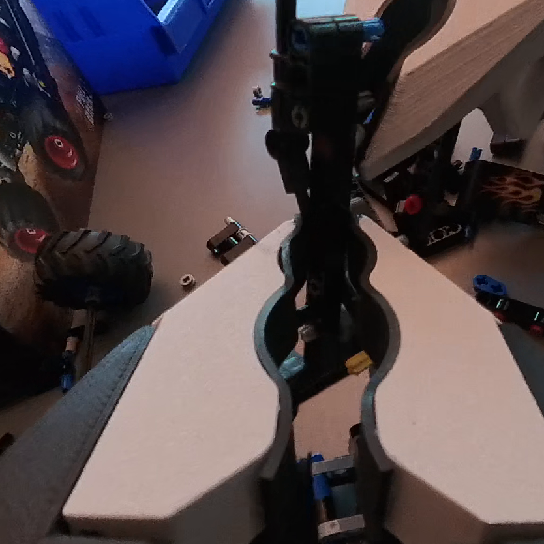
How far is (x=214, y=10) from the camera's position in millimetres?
490

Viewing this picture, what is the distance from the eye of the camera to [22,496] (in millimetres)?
70

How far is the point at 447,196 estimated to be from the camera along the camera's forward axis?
0.873 ft

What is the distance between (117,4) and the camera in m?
0.393

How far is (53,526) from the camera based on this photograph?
66mm

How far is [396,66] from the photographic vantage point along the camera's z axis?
12.3cm

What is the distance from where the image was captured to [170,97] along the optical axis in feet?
1.435

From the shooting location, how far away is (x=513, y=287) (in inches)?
8.71
